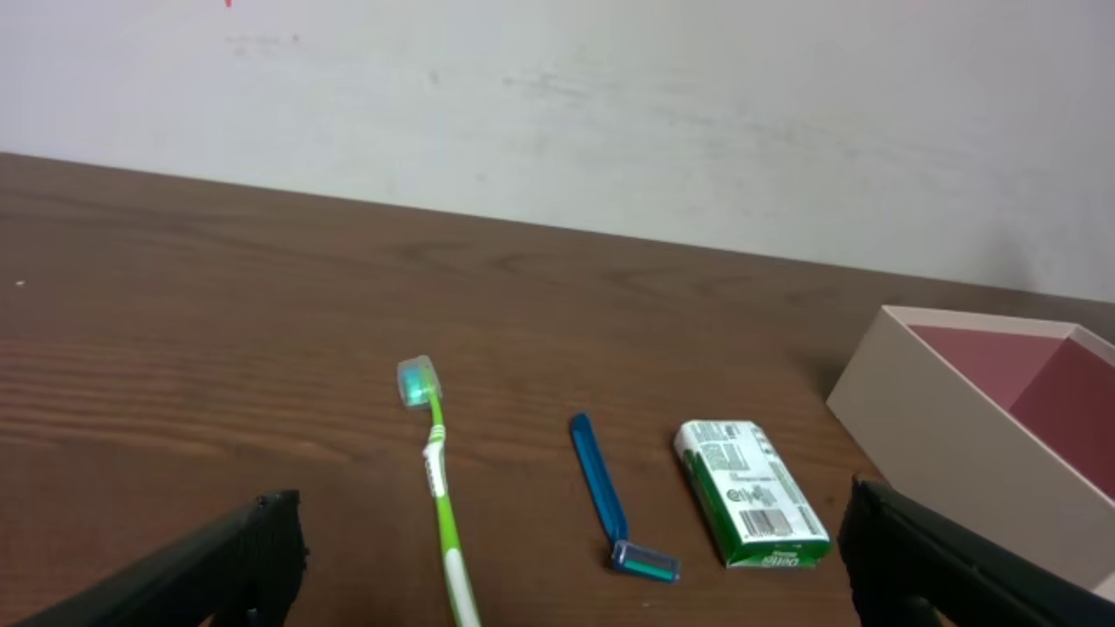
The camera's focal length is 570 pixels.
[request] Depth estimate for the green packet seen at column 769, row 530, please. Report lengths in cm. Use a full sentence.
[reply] Along the camera's viewing axis, the green packet seen at column 769, row 530 is 28.6 centimetres out.
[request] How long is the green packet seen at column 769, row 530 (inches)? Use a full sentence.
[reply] The length of the green packet seen at column 769, row 530 is about 3.4 inches.
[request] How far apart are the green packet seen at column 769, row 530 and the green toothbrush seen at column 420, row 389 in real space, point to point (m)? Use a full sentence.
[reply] Measured point to point, the green packet seen at column 769, row 530 and the green toothbrush seen at column 420, row 389 are 0.210 metres apart.
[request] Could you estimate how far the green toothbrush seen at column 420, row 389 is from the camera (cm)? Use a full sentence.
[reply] The depth of the green toothbrush seen at column 420, row 389 is 34.5 centimetres.
